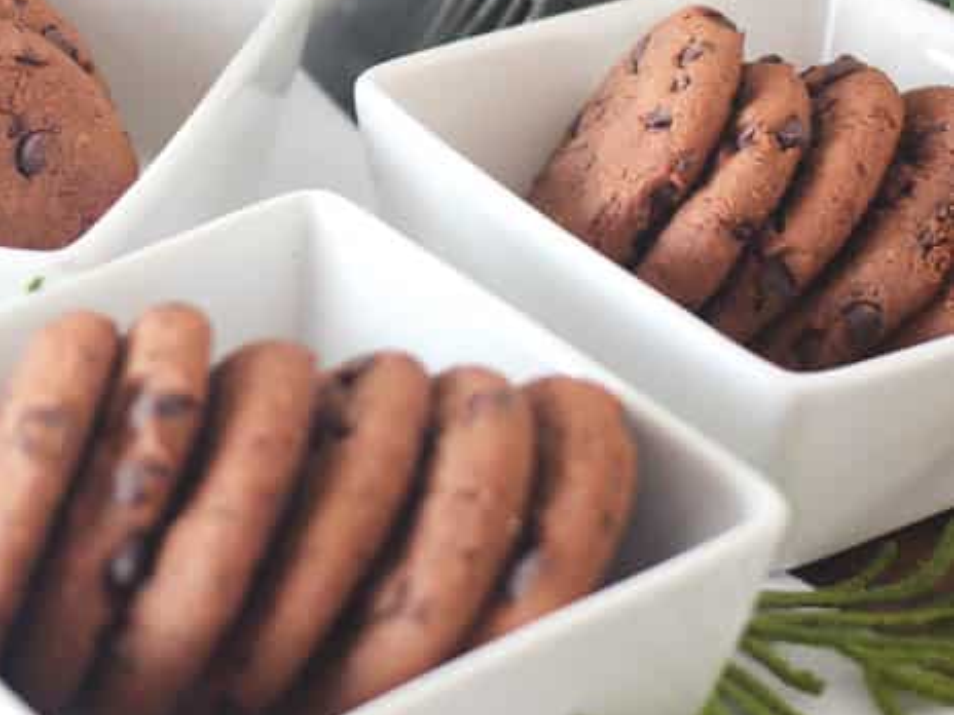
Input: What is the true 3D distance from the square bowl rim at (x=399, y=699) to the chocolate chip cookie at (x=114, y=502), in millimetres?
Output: 45
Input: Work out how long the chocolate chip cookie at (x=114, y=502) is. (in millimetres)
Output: 55
